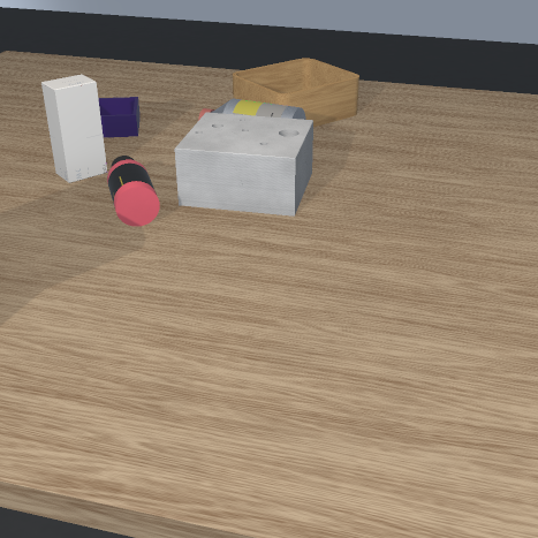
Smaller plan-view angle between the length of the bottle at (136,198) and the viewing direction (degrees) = 17
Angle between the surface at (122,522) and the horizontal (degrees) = 90
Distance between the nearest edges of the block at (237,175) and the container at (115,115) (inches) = 5.6
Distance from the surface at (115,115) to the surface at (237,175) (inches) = 11.3
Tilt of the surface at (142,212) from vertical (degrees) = 0
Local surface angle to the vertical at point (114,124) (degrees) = 0
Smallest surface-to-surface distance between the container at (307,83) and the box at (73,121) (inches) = 9.8
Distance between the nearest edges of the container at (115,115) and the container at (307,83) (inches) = 5.4
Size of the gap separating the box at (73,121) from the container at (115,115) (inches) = 3.6
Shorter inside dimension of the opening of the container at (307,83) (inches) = 4.7
